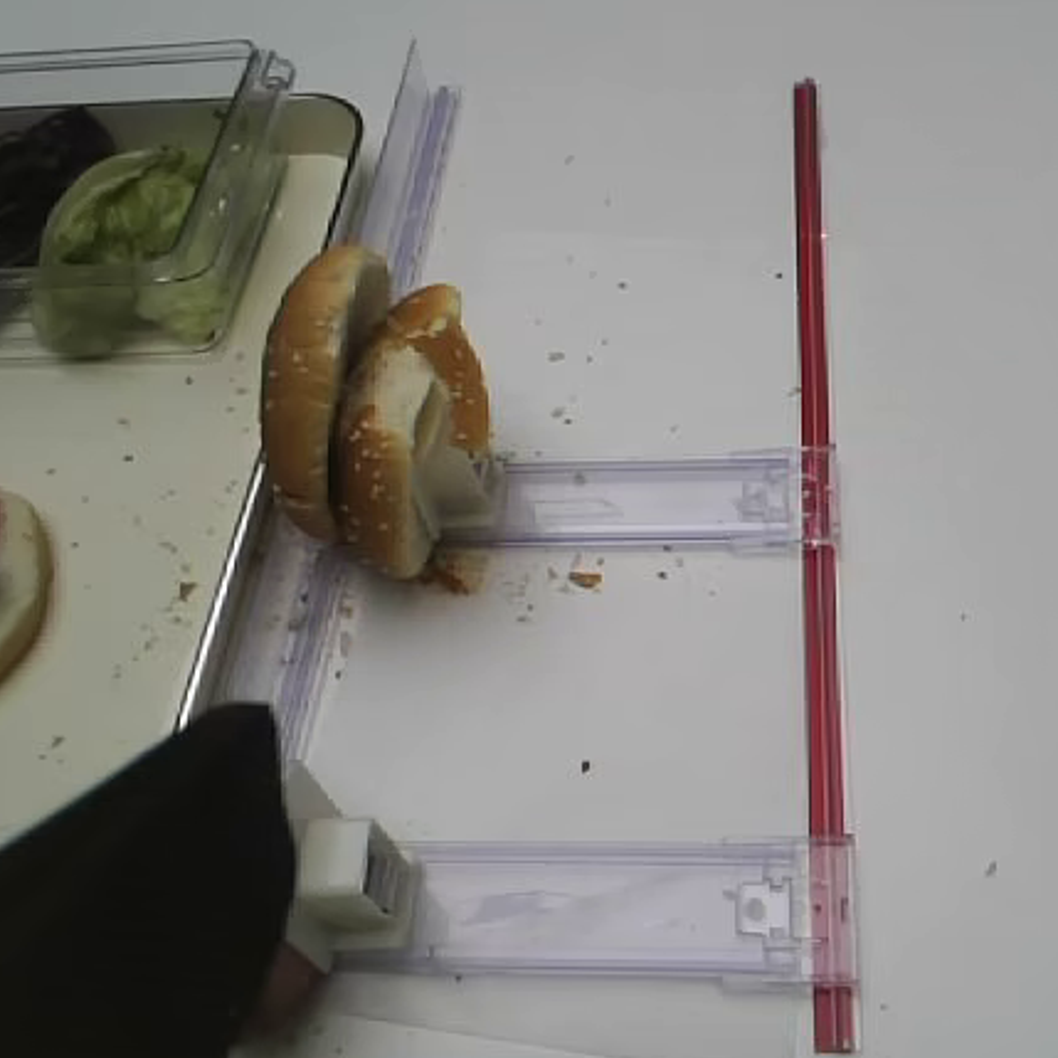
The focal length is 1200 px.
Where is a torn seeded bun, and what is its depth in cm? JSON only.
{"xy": [339, 299], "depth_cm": 35.3}
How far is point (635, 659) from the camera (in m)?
0.379
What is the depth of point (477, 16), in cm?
59.3
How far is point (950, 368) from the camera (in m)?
0.442
